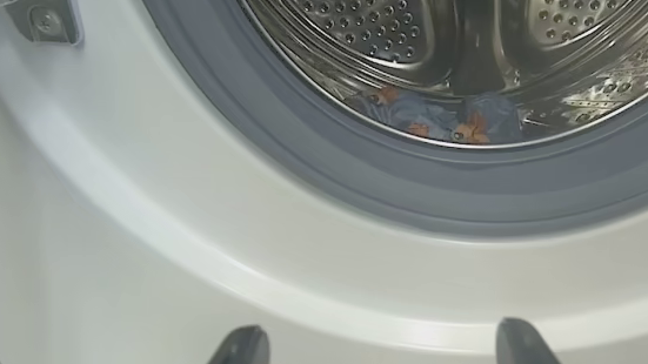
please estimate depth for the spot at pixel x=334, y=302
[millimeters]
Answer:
Close to 343 millimeters.
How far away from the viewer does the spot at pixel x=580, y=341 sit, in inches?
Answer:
Depth: 12.9 inches.
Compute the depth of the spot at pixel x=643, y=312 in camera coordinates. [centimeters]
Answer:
Somewhere near 31.5 centimeters.
